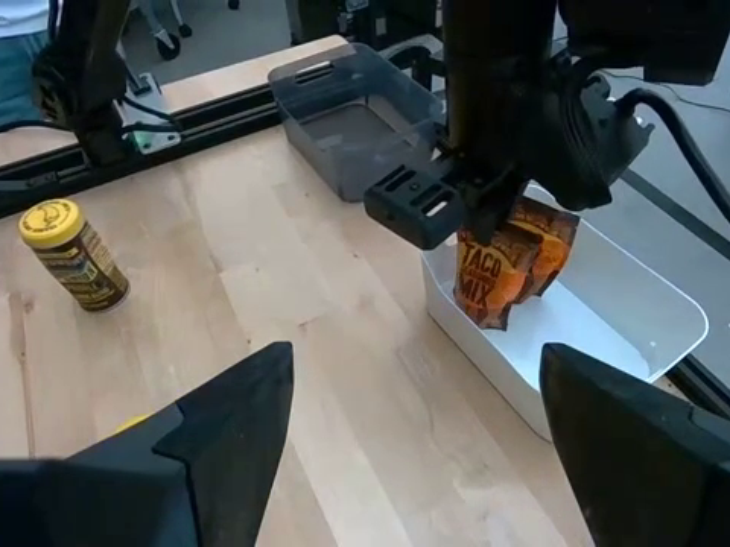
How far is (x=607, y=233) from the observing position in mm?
1634

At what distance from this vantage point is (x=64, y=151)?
0.625 m

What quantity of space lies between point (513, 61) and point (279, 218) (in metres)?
0.356

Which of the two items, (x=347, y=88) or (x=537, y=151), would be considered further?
(x=347, y=88)

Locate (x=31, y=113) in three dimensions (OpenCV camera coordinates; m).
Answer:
(-0.743, -0.357, 1.091)

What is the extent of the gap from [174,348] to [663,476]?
17.42 inches

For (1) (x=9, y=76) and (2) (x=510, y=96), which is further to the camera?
(1) (x=9, y=76)

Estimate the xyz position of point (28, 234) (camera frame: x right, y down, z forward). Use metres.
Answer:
(-0.276, -0.032, 0.402)

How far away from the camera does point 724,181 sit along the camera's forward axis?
1760 mm

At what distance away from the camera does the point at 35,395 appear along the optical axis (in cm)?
42.8

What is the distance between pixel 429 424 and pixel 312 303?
0.160m

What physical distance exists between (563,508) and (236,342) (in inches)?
11.77

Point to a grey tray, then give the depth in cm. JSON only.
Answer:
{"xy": [355, 93], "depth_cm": 67.6}

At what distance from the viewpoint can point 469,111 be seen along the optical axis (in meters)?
0.266

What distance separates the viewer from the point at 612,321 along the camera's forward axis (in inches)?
16.85

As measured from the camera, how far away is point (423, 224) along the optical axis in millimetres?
258

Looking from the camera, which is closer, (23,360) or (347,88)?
(23,360)

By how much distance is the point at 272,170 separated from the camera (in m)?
0.604
